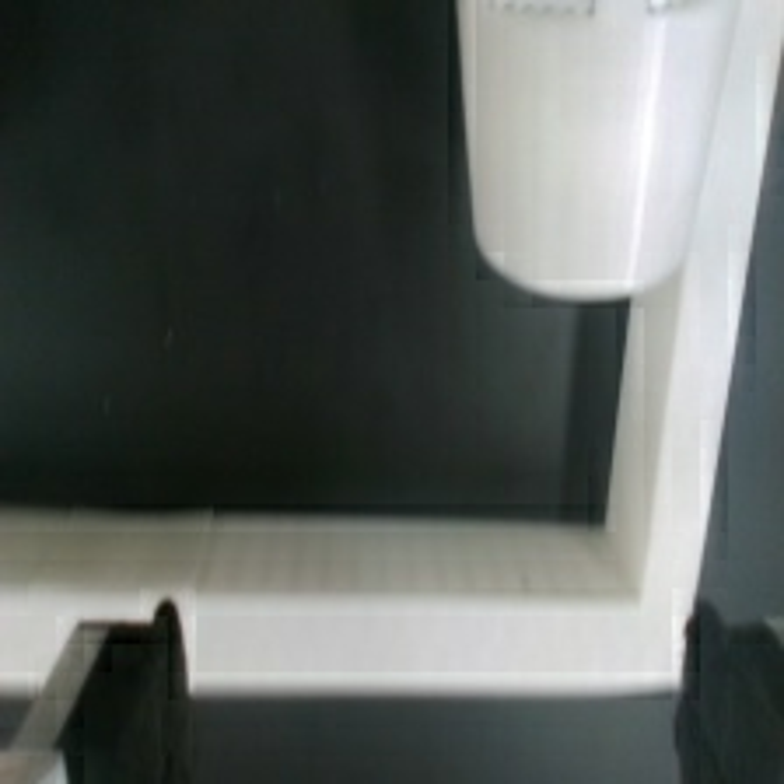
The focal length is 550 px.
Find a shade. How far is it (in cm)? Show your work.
Position in the image: (579, 141)
Edge pixels: (467, 150), (708, 150)
Apparent span = 708 - 467 = 241 px
Real span ~ 5.8 cm
Depth = focal length * real span / apparent span = 550 * 5.8 / 241 = 13.2 cm
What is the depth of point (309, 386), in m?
0.198
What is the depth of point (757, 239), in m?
0.199
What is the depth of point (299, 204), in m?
0.185
